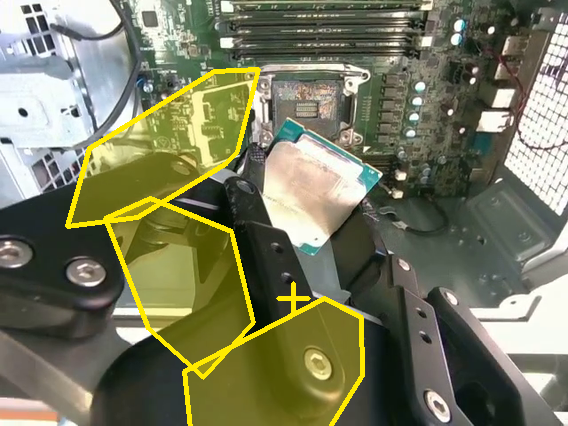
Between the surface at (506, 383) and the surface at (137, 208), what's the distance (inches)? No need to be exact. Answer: About 4 inches
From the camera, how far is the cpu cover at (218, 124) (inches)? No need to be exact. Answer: About 12 inches
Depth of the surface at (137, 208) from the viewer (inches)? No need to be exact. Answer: About 3 inches
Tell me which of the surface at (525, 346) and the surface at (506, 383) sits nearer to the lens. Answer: The surface at (506, 383)
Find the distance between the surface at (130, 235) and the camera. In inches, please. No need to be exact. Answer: About 3 inches
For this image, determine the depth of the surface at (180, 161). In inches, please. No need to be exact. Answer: About 4 inches
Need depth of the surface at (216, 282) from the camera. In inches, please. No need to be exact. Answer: About 4 inches
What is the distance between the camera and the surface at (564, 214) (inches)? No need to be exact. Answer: About 9 inches
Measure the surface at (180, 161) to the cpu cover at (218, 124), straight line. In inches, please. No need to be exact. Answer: About 9 inches
